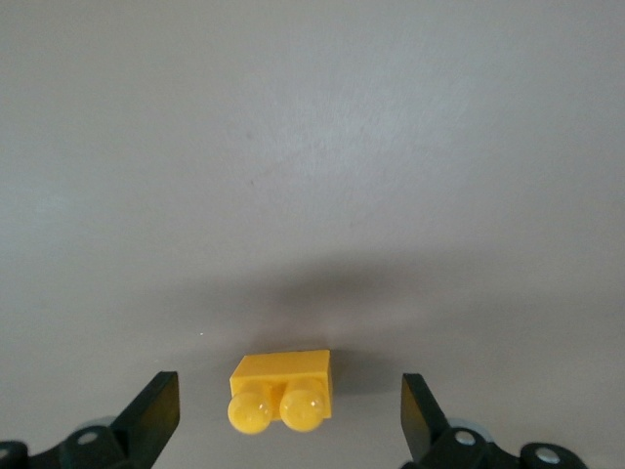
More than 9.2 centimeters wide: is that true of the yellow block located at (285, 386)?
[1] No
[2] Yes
[1]

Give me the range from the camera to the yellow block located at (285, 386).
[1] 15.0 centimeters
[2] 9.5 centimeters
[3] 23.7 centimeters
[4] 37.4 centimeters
[3]

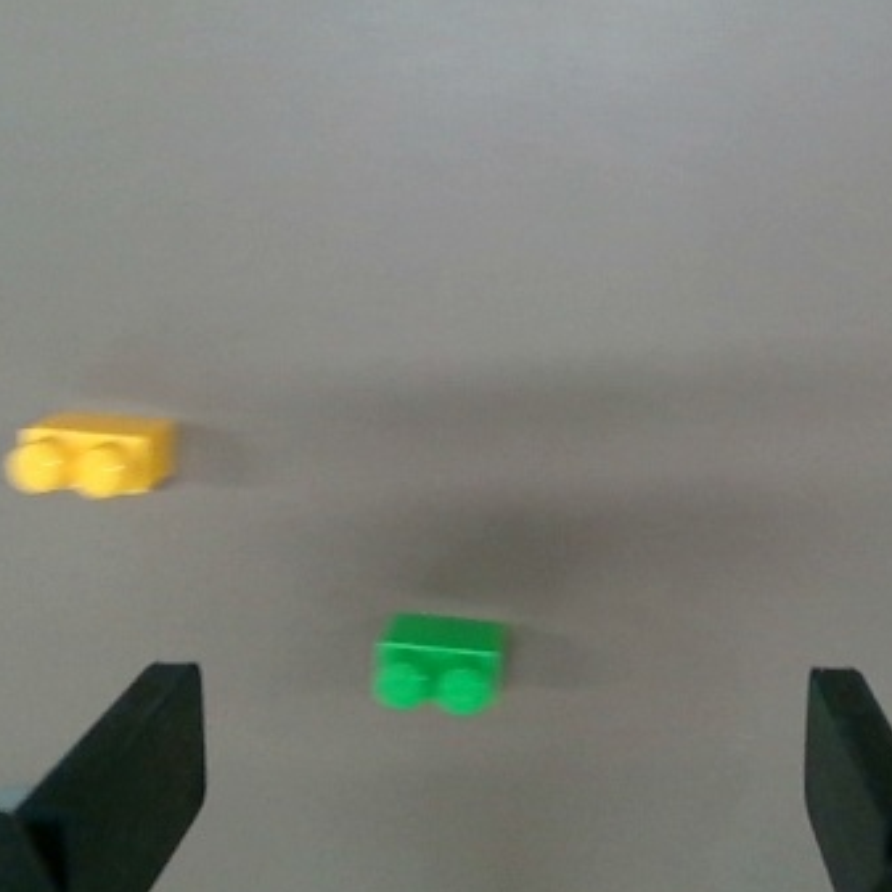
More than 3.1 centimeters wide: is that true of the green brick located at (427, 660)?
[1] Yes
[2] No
[1]

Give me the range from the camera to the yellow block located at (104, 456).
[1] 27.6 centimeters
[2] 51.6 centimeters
[2]

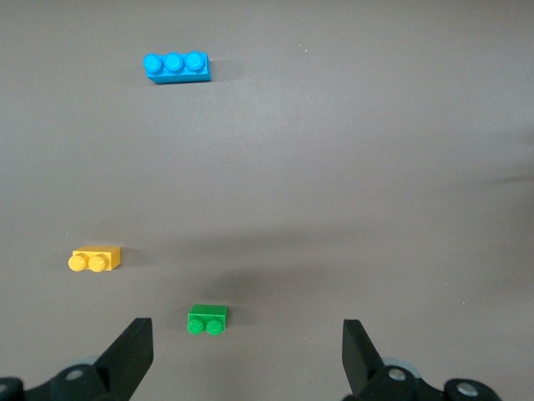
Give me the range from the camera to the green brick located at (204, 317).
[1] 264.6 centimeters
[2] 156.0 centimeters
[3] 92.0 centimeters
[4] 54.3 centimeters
[4]

